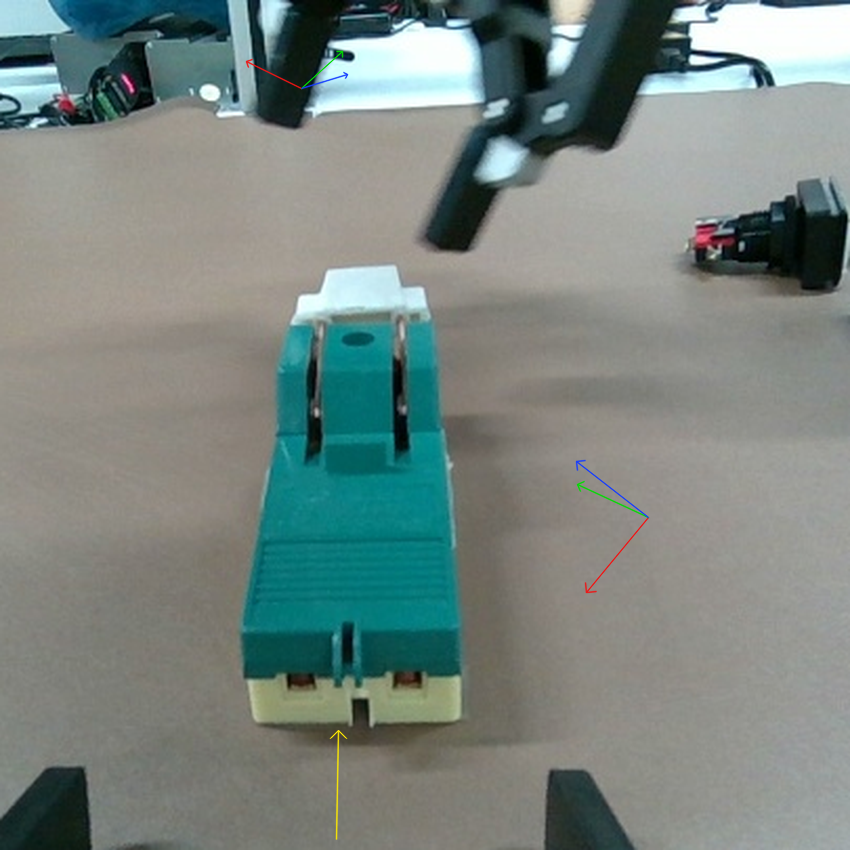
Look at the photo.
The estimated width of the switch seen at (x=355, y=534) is 43 millimeters.
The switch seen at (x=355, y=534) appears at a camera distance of 175 millimeters.
